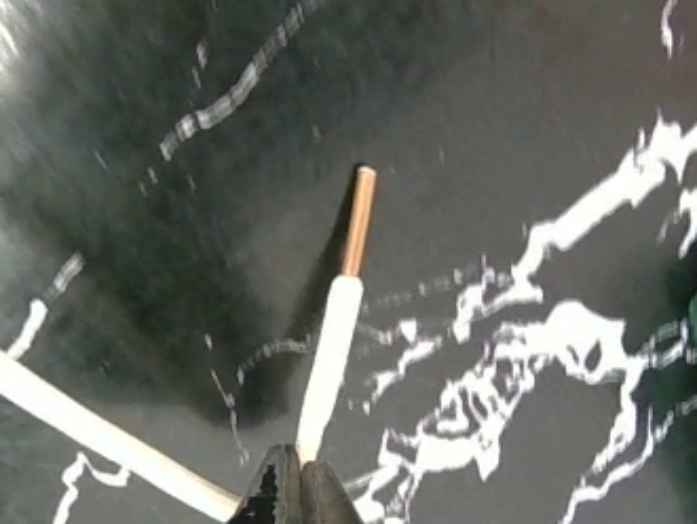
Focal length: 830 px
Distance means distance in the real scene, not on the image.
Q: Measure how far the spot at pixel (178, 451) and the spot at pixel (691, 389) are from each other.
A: 0.115 metres
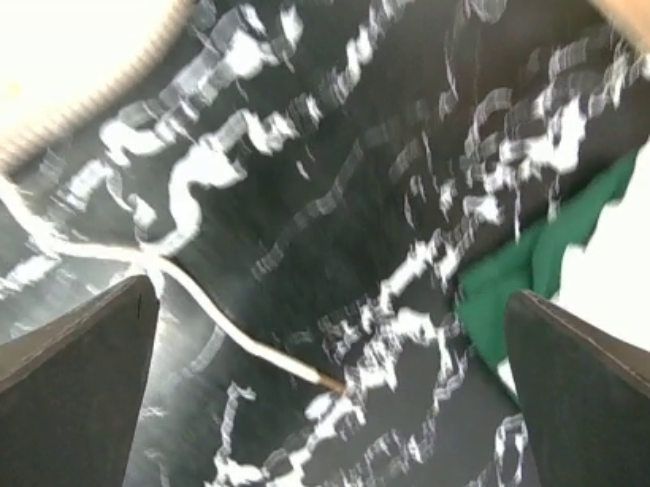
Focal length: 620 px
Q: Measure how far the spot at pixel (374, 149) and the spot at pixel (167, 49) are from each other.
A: 0.122 metres
